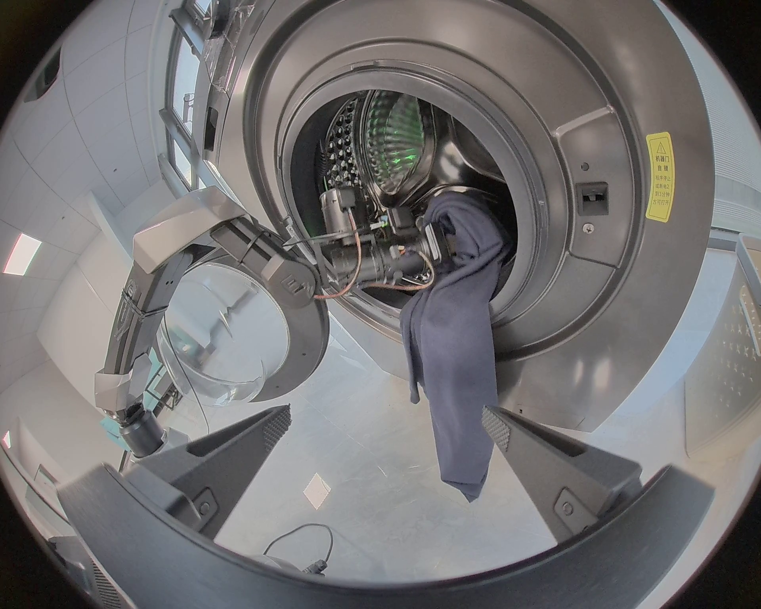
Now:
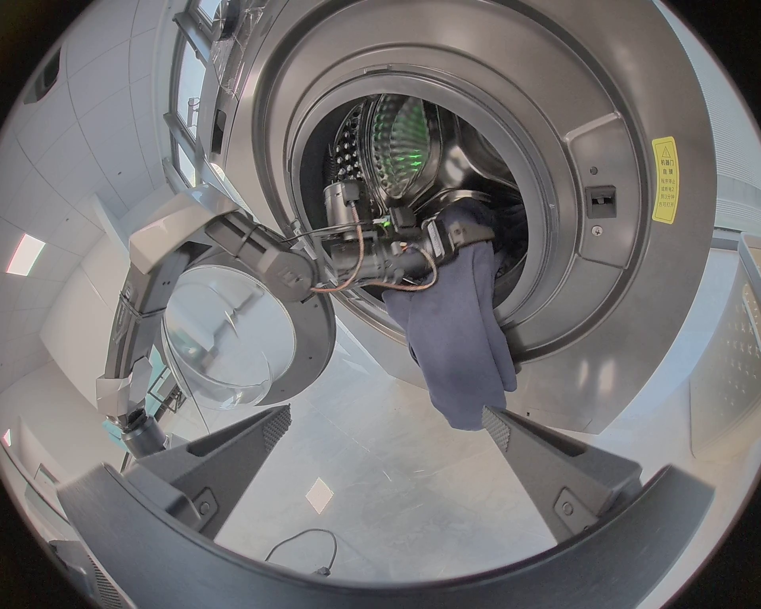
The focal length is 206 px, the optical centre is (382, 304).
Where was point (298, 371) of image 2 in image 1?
[292, 368]
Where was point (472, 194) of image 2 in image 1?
[468, 191]
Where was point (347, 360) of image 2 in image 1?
[343, 355]
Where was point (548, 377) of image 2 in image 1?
[540, 375]
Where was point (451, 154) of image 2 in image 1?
[445, 150]
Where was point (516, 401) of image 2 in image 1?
[509, 399]
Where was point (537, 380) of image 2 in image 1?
[530, 377]
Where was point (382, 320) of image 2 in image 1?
[377, 317]
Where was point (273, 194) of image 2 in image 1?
[266, 190]
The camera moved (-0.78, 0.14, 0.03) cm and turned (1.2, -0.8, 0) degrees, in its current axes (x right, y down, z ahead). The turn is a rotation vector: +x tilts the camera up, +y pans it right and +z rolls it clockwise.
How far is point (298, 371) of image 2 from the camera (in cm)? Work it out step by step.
Match in image 1: (292, 368)
Lens distortion: small
With the camera's turn undone = (292, 368) rotated by (-1.2, 0.8, 0) degrees = (295, 372)
Parallax in x = 295 - 298 = -3 px, too small to triangulate
Depth ≈ 42.0 cm
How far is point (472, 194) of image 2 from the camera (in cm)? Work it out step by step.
Match in image 1: (468, 191)
Lens distortion: too large to triangulate
Depth ≈ 38.1 cm
